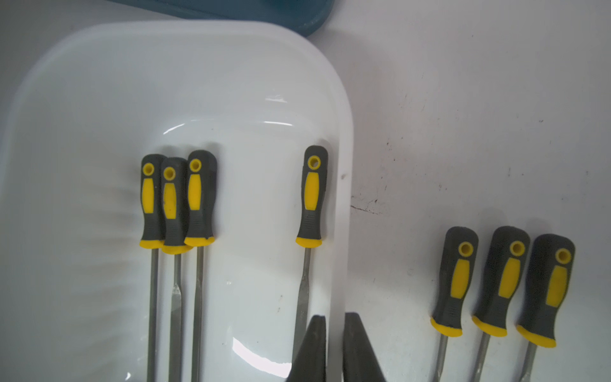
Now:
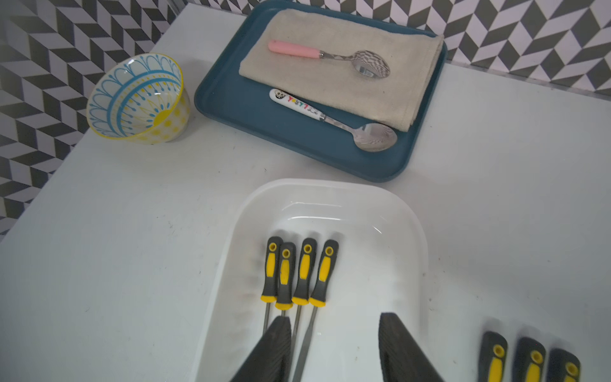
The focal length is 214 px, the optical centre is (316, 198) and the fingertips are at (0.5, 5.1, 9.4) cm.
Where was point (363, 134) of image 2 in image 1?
out of view
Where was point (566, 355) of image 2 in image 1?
[557, 240]
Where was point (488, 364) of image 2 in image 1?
[452, 269]
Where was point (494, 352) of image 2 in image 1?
[459, 252]
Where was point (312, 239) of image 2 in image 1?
[203, 151]
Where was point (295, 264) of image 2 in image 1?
[184, 188]
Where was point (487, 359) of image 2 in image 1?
[450, 263]
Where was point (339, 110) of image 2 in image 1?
out of view
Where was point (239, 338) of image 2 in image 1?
[115, 297]
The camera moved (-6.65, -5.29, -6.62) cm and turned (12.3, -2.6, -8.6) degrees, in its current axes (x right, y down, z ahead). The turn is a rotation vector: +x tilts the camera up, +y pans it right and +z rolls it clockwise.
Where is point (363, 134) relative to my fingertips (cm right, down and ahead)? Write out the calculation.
Same point in image 1: out of view, so can't triangulate
Depth: about 26.5 cm
Right of the camera: about 5.8 cm
Down from the camera: about -7.4 cm
From the fingertips = (right, down, depth) - fingertips = (5.8, -7.4, 26.5) - (0.5, 5.1, 9.4) = (5.3, -12.5, 17.1) cm
Between the fingers? no
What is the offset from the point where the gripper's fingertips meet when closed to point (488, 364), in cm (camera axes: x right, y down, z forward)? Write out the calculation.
Same point in image 1: (452, 269)
Lens distortion: small
Without the rotation = (452, 269) rotated by (-12.3, 2.6, 8.6) degrees = (465, 353)
Shift in x = 465 - 488 = -23 px
Pixels from centre = 465 - 316 = 149 px
Depth = (focal length * move right - pixels from centre * move ahead) / shift = (214 * (-6.65) - 149 * (-6.62)) / (-23) = (-1423.1 - (-986.38)) / (-23) = -436.72 / (-23) = 19.0 cm
Right of the camera: about 15.3 cm
Down from the camera: about 13.9 cm
From the fingertips = (right, down, depth) - fingertips = (15.3, 13.9, 19.0) - (0.5, 5.1, 9.4) = (14.8, 8.8, 9.6) cm
Between the fingers? no
